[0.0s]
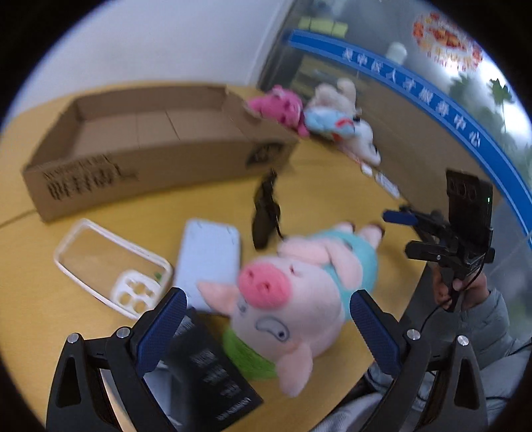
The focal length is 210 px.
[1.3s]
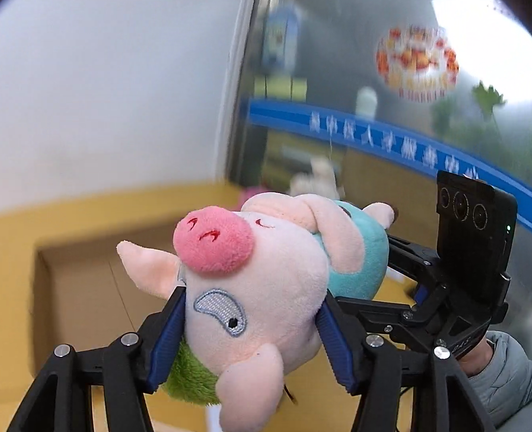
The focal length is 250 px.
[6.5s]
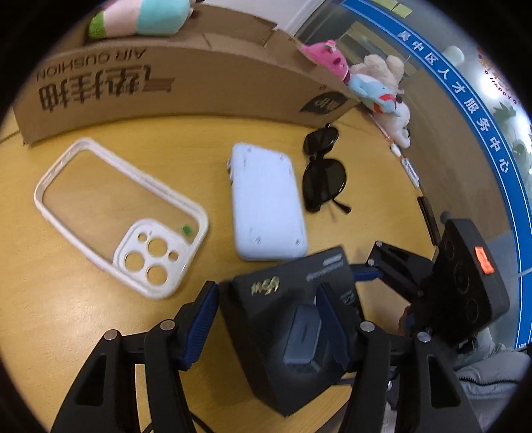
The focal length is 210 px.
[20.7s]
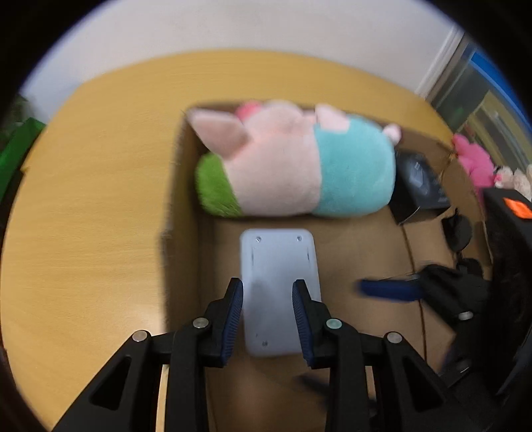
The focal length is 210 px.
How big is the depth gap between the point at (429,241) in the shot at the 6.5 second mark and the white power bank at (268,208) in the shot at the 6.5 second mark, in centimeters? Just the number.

27.6

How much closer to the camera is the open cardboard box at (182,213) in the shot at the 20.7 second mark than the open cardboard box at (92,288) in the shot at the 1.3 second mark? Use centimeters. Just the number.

23.3

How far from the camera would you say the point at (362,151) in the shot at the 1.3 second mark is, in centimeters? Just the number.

76.5

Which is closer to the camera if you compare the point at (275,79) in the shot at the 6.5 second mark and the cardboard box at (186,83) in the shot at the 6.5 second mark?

cardboard box at (186,83) in the shot at the 6.5 second mark

